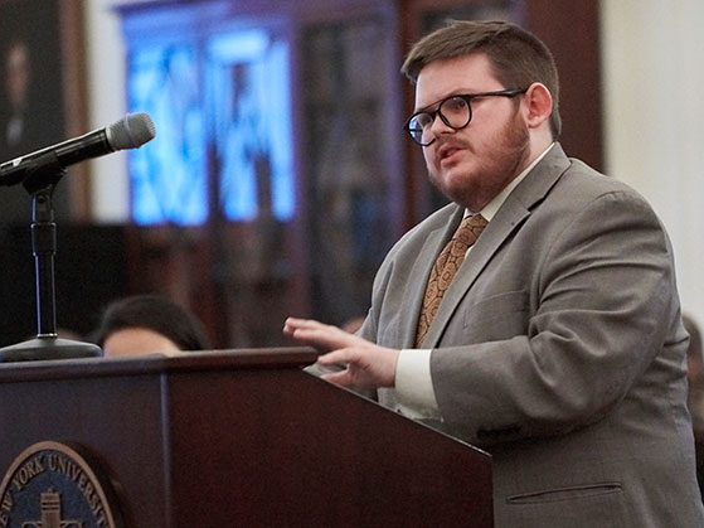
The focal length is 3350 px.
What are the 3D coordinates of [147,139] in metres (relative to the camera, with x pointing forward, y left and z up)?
(5.56, 0.34, 0.21)

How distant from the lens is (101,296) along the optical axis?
21138 millimetres

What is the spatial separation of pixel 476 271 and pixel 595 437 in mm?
473

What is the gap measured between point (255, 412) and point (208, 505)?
0.17 metres

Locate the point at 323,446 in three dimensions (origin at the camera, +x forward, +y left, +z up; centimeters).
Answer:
(470, 4, -26)

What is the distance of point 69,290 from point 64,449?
53.4ft

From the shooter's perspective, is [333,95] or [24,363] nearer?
[24,363]

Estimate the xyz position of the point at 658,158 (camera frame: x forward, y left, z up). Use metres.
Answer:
(16.34, -1.49, 0.52)

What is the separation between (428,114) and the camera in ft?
19.0

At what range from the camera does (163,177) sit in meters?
20.9

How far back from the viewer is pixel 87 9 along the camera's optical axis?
72.3ft

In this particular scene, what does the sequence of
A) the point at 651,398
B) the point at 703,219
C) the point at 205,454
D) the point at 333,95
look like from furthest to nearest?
the point at 333,95 → the point at 703,219 → the point at 651,398 → the point at 205,454

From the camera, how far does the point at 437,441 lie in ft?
16.2

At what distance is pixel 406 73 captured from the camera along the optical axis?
6077 millimetres

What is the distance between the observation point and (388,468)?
4.81 m

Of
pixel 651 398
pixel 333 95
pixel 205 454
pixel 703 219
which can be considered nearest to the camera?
pixel 205 454

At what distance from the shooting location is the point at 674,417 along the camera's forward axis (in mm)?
5613

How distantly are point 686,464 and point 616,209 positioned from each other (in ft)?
1.46

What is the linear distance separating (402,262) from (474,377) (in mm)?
1191

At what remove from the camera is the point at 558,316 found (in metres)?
5.28

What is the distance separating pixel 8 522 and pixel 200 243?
1557 centimetres

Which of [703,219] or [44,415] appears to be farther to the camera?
[703,219]
